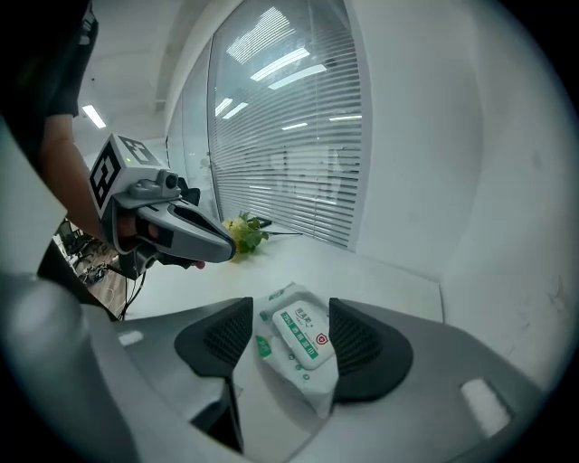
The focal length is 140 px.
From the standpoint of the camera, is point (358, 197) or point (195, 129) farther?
point (195, 129)

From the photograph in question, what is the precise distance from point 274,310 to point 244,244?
0.280m

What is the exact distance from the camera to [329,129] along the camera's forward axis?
1.285 feet

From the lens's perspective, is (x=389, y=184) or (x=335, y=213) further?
(x=335, y=213)

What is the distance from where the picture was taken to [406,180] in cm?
29.4

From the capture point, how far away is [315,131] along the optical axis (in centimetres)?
42.5

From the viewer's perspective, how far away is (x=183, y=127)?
1418 mm

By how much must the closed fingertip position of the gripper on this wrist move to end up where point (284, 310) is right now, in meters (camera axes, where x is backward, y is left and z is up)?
(-0.108, 0.003, -0.084)

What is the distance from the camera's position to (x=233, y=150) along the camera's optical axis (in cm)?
77.7

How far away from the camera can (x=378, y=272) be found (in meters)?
0.361

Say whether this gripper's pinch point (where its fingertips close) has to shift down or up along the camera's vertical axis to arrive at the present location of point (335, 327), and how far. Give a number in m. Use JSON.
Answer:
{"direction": "down", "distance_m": 0.019}

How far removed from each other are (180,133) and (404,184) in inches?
113.30

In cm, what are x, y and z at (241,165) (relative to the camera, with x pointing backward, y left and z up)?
(-77.9, 30.7, 40.7)

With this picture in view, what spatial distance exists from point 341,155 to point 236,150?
2.193 feet

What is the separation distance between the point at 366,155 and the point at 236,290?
0.517 m

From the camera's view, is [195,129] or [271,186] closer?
[271,186]

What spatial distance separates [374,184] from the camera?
0.357m

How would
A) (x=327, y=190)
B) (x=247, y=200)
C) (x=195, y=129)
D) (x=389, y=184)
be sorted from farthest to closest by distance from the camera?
(x=195, y=129) > (x=247, y=200) > (x=327, y=190) > (x=389, y=184)

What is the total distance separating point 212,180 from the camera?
1097 millimetres

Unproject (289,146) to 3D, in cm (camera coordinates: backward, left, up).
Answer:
(-51.5, 0.2, 34.9)

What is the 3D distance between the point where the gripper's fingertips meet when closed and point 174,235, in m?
0.112

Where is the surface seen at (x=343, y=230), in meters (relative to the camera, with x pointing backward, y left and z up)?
(-0.491, -0.196, 0.001)

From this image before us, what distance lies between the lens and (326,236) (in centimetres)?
55.2

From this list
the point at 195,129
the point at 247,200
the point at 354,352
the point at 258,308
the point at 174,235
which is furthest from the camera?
the point at 195,129

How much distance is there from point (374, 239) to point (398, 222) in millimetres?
91

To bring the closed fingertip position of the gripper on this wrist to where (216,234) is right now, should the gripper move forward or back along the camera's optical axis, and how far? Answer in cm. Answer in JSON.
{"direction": "forward", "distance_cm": 3.5}

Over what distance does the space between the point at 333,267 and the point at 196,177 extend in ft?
5.898
